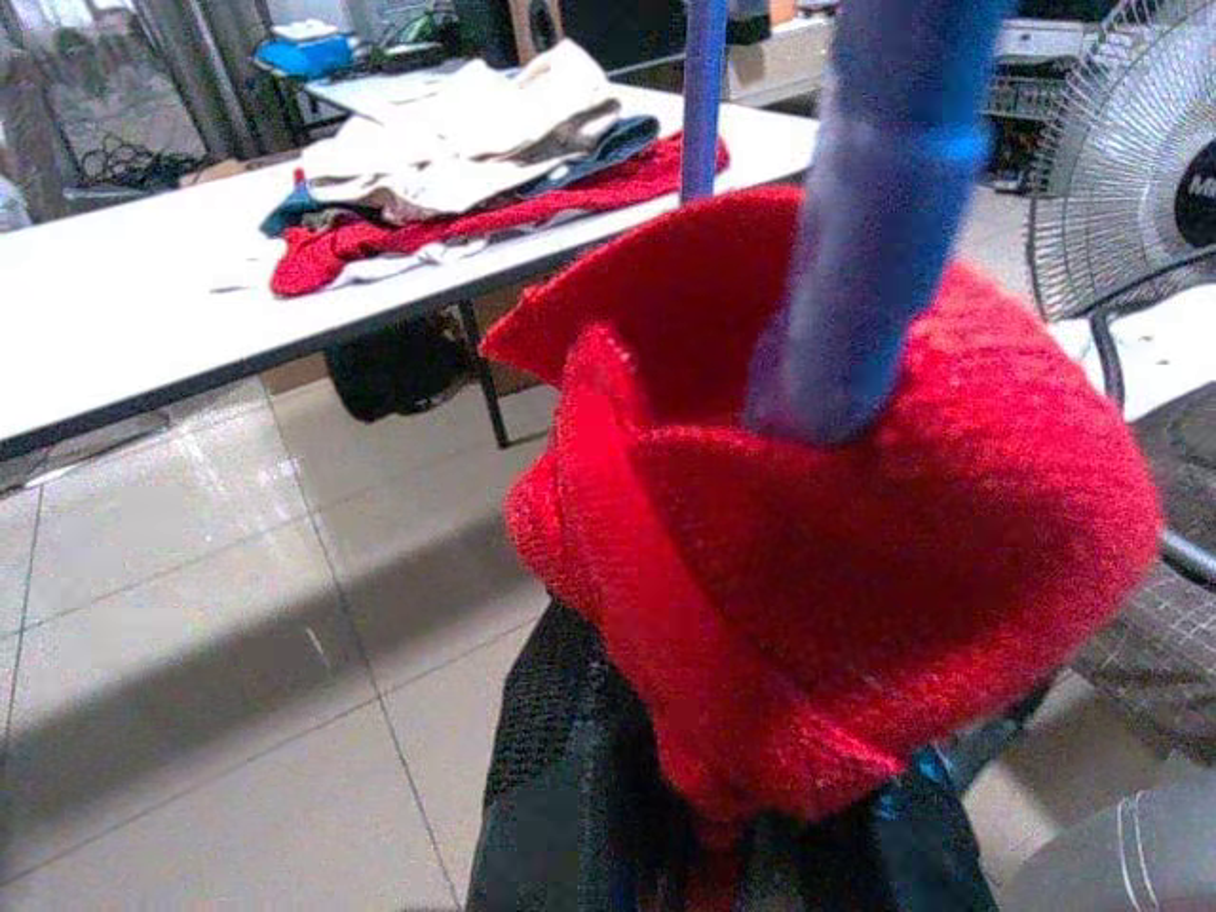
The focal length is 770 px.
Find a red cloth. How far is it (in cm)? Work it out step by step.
Pixel: (812, 608)
Edge pixels: (649, 224), (972, 717)
Apparent span = sqrt((972 - 649)^2 + (717 - 224)^2) = 589 px
True span ≈ 4.3 cm
Distance from the camera = focal length * true span / apparent span = 770 * 4.3 / 589 = 5.6 cm
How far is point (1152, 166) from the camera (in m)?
0.61
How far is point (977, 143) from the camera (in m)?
0.05
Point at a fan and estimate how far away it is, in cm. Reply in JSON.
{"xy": [1125, 170], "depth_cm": 62.1}
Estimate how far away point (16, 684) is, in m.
1.22
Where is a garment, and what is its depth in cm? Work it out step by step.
Pixel: (491, 132)
Edge pixels: (329, 203), (602, 74)
Apparent span = sqrt((602 - 329)^2 + (203 - 74)^2) = 302 px
True span ≈ 32.7 cm
Distance from the camera = focal length * true span / apparent span = 770 * 32.7 / 302 = 83.4 cm
